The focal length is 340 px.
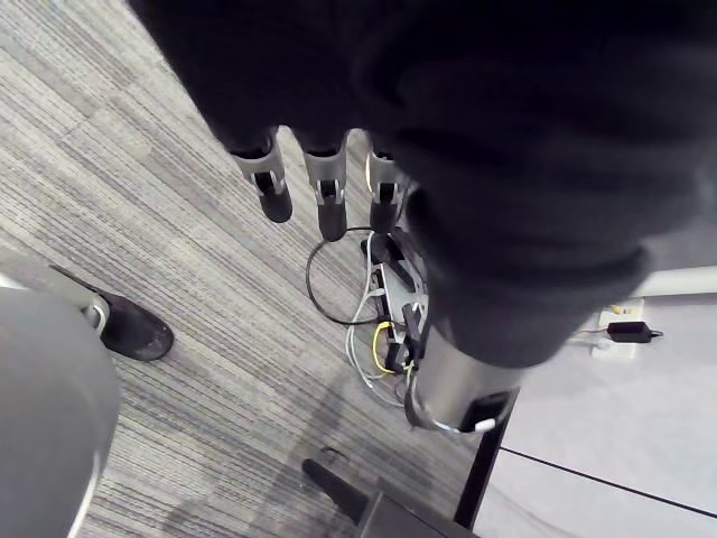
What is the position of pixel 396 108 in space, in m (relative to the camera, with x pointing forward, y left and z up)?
(0.051, -0.004, 0.026)

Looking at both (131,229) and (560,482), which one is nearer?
(131,229)

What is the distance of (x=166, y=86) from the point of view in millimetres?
548

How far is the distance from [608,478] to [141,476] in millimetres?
800

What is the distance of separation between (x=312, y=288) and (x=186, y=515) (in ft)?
1.334

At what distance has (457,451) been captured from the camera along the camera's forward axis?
0.828 m

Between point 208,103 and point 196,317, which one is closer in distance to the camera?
point 208,103

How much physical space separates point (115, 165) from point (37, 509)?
53.6 centimetres

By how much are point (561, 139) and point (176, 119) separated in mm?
662

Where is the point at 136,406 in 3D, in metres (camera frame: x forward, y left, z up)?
(0.486, 0.336, -0.180)

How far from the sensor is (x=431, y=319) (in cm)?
8.4

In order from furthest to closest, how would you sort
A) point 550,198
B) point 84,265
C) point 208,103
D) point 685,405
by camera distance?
point 685,405
point 84,265
point 208,103
point 550,198

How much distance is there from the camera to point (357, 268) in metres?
0.725

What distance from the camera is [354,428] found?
2.242ft

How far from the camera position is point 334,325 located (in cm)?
68.1

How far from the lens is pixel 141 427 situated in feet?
1.597

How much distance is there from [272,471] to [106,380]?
502mm

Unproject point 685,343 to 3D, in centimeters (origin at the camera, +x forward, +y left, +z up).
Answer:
(68.3, -65.0, -12.6)

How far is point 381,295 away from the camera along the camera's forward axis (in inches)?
28.62

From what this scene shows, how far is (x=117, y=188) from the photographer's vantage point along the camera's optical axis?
1.630 ft

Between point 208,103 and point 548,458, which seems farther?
point 548,458

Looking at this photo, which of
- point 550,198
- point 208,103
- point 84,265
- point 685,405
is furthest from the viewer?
point 685,405

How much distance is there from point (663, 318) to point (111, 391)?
0.970 metres
